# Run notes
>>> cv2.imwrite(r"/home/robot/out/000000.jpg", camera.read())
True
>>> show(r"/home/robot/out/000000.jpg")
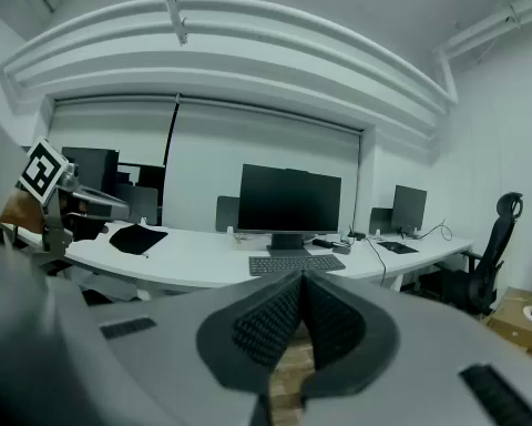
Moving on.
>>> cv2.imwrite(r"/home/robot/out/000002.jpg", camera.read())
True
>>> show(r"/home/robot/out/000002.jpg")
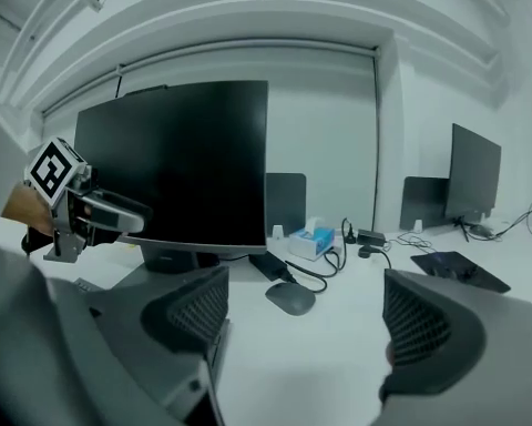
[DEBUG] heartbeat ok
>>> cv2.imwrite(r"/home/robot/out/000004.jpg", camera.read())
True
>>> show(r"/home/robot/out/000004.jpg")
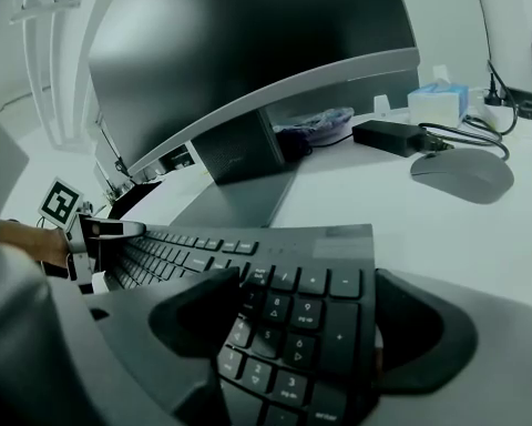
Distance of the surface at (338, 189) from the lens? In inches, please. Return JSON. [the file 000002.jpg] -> {"answer_in": 34}
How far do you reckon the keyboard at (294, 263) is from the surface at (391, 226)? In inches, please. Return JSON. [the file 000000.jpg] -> {"answer_in": 40}
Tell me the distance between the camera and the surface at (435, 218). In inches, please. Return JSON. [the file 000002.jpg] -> {"answer_in": 22}
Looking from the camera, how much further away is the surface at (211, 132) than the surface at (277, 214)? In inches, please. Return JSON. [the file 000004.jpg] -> {"answer_in": 3}
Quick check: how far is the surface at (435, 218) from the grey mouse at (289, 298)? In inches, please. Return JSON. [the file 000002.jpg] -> {"answer_in": 31}
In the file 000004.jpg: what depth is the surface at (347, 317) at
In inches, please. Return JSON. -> {"answer_in": 3}
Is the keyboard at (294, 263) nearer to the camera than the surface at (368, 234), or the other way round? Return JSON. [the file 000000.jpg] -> {"answer": "keyboard at (294, 263)"}
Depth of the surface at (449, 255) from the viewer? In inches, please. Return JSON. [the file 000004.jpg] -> {"answer_in": 3}
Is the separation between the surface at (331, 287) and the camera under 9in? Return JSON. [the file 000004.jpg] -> {"answer": true}
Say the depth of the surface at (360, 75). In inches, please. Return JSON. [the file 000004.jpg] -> {"answer_in": 4}
